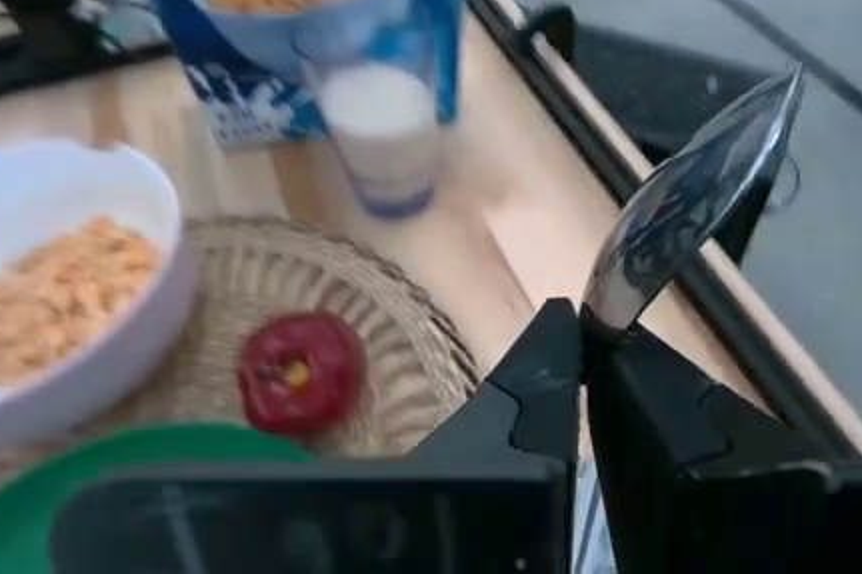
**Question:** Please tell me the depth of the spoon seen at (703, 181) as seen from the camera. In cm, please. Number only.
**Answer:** 9.1

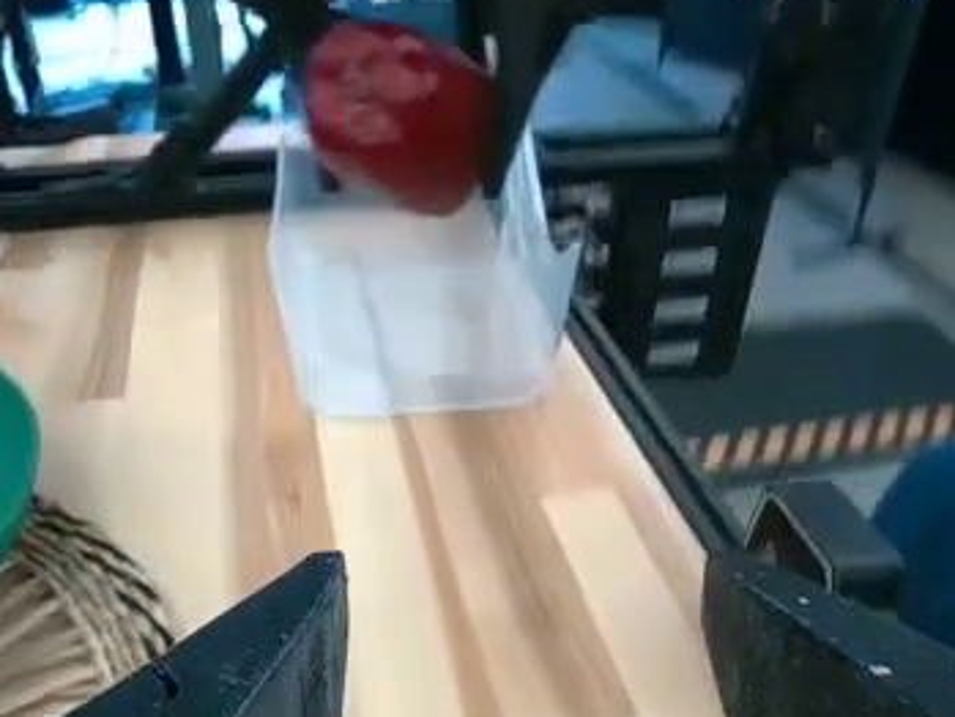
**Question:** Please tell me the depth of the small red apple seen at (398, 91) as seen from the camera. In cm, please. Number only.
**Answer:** 27.9

